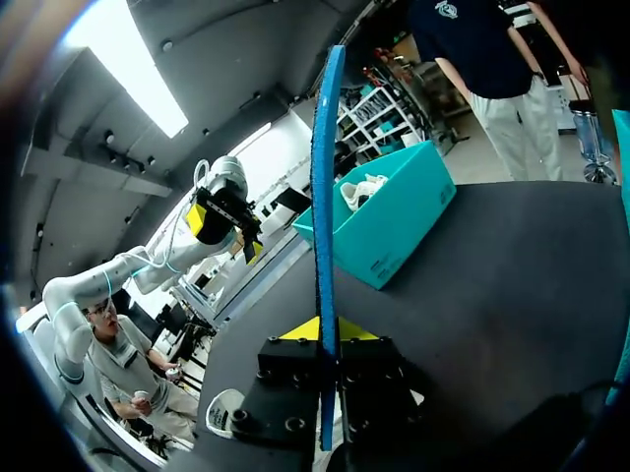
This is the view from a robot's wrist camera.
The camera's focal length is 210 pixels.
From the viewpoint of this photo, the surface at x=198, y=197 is twenty-six centimetres away.
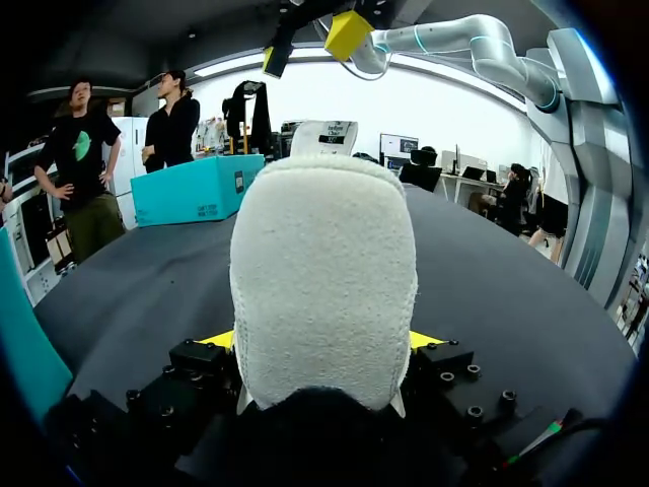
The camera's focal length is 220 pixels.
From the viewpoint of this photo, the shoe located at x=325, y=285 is five centimetres away.
